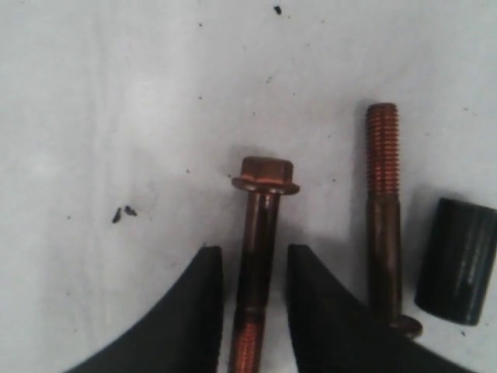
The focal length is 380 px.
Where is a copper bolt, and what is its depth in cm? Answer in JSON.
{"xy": [260, 256], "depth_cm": 11.3}
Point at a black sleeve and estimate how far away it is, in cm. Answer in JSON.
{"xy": [458, 260], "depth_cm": 11.1}
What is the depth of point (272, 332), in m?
0.127
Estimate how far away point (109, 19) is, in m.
0.122
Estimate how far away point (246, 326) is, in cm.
11.5
